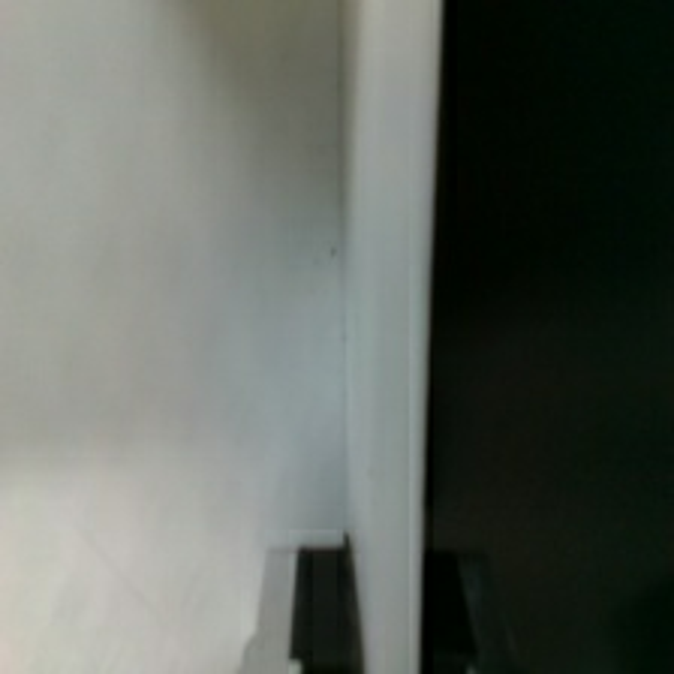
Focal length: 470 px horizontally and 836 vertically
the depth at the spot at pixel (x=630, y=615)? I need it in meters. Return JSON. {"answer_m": 0.101}
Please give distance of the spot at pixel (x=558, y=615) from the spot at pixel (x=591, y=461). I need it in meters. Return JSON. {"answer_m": 0.017}
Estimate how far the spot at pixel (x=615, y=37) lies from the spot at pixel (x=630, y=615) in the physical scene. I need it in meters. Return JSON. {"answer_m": 0.067}
